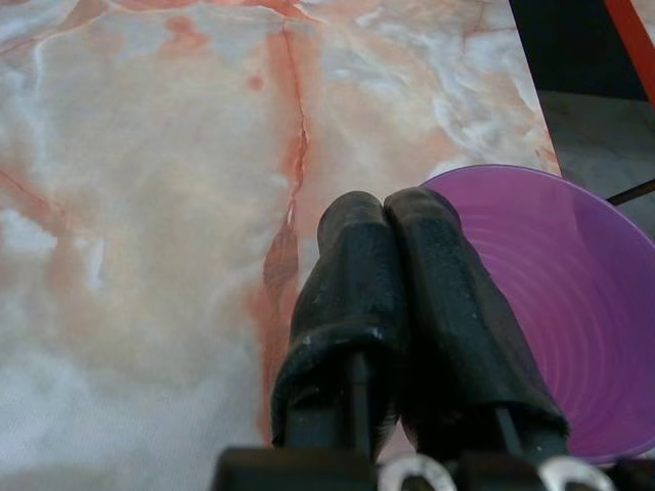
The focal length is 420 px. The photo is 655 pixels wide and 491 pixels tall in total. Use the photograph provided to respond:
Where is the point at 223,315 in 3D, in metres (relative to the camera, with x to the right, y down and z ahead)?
(-0.040, 0.032, 0.166)

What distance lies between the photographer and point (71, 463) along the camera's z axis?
132 millimetres

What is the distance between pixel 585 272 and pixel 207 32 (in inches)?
10.50

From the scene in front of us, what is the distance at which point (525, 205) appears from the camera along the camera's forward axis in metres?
0.139

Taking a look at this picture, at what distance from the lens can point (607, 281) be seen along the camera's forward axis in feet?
0.423

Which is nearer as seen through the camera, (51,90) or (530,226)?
(530,226)

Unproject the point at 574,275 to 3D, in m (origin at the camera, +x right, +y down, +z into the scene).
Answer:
(0.085, 0.014, 0.139)

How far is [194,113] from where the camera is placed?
0.767 ft

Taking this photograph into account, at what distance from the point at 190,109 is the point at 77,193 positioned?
7.7cm

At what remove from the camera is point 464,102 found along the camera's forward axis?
25.8cm

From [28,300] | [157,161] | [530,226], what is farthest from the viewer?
[157,161]

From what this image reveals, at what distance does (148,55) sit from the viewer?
26.1 centimetres

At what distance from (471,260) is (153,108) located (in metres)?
0.215

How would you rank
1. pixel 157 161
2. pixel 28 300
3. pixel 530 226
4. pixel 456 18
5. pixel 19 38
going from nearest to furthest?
pixel 530 226
pixel 28 300
pixel 157 161
pixel 19 38
pixel 456 18

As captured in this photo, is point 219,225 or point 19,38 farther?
point 19,38

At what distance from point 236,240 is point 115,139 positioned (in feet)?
0.305

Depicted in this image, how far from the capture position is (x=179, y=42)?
0.272 meters

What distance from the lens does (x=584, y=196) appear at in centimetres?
12.7

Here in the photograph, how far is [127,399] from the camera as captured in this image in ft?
0.474

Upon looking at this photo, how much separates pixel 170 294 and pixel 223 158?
0.263 ft

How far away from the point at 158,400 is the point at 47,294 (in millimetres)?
66

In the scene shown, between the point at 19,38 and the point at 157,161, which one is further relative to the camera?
the point at 19,38

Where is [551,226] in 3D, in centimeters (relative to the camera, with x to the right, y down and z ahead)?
(7.6, -0.3, 13.8)
